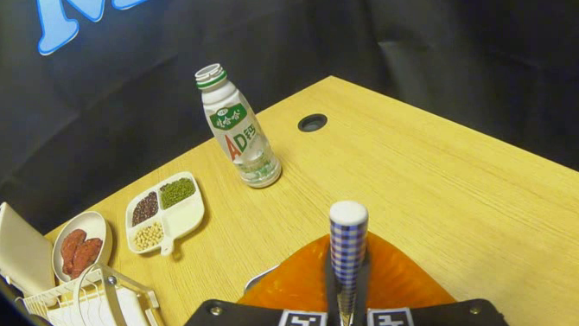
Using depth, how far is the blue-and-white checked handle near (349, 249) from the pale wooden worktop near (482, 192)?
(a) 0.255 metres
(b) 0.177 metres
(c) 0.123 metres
a
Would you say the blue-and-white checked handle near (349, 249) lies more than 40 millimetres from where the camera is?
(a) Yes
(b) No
a
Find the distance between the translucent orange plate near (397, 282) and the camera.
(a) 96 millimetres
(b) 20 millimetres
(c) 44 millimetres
a
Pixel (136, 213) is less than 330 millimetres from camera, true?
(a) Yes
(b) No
b
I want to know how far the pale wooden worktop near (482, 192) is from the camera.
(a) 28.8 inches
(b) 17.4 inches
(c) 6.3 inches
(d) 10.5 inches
d
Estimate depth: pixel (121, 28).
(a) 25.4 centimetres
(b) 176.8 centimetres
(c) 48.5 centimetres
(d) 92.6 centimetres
c
